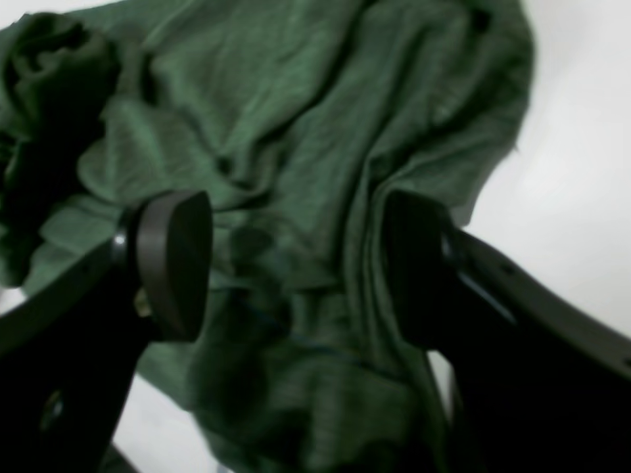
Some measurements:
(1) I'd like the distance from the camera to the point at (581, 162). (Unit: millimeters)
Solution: 107 millimeters
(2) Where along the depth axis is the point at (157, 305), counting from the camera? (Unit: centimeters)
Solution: 8.3 centimeters
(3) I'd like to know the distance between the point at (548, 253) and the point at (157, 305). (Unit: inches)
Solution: 4.4 inches
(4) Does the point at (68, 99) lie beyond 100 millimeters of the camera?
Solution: yes
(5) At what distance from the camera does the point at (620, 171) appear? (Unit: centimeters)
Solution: 10.2 centimeters
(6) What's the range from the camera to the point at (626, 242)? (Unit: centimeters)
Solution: 10.1 centimeters
